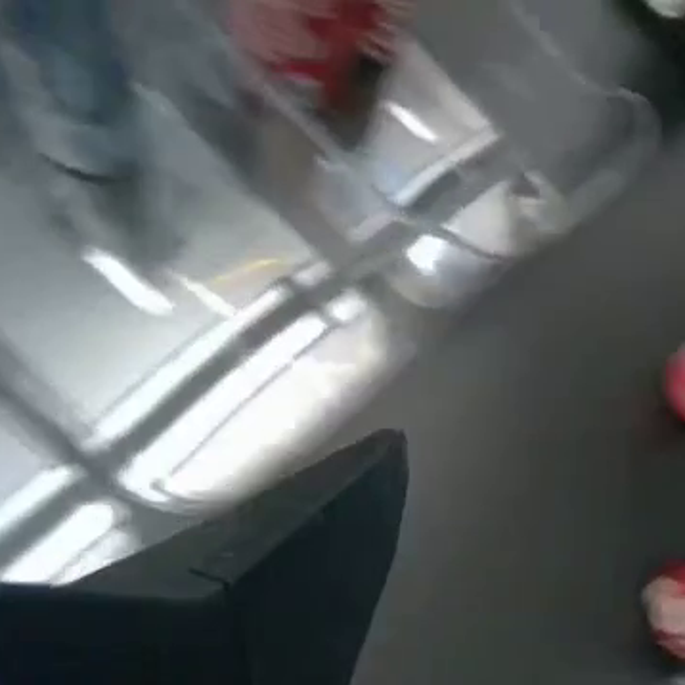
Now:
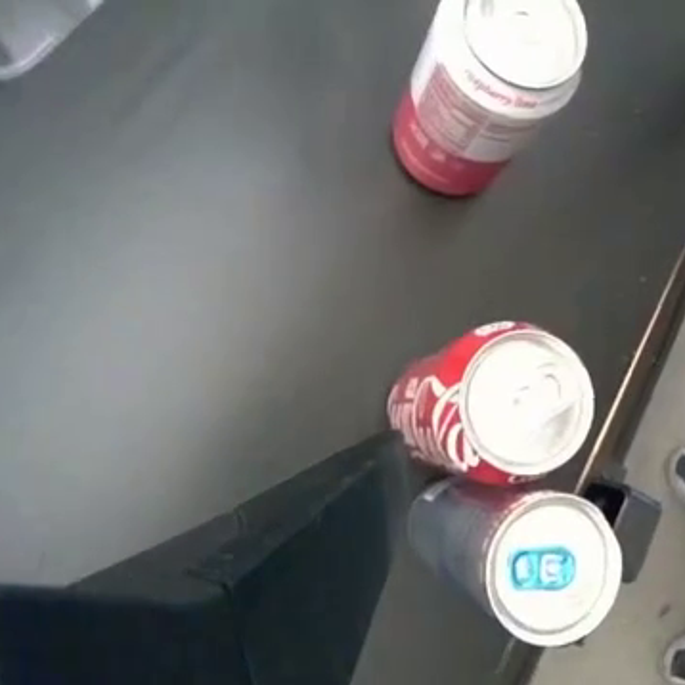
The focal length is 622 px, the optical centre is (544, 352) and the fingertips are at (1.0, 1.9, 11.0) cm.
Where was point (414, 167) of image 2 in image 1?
[684, 408]
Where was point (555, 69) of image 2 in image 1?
out of view
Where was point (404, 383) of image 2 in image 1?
out of view
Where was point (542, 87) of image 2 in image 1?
out of view
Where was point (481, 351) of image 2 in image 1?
out of view
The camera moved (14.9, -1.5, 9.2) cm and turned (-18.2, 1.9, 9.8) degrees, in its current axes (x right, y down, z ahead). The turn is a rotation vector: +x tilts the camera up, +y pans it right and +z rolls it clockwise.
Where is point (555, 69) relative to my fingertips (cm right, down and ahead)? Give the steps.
Match in image 1: out of view, so can't triangulate
Depth by eye ≈ 25.0 cm
Right of the camera = (x − centre x) × depth ÷ focal length = (555 − 544) × 25.0 ÷ 622 = 0.4 cm
Down from the camera = (y − centre y) × depth ÷ focal length = (69 − 352) × 25.0 ÷ 622 = -11.4 cm
From the fingertips = (right, down, depth) − fingertips = (0.4, -11.4, 25.0) − (1.0, 1.9, 11.0) = (-0.6, -13.3, 14.0) cm
Between the fingers? no
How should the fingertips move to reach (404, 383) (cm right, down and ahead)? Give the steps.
Match in image 1: out of view, so can't triangulate
Depth by eye ≈ 29.1 cm
Right of the camera = (x − centre x) × depth ÷ focal length = (404 − 544) × 29.1 ÷ 622 = -6.5 cm
Down from the camera = (y − centre y) × depth ÷ focal length = (383 − 352) × 29.1 ÷ 622 = 1.5 cm
From the fingertips = (right, down, depth) − fingertips = (-6.5, 1.5, 29.1) − (1.0, 1.9, 11.0) = (-7.5, -0.4, 18.1) cm
Between the fingers? no
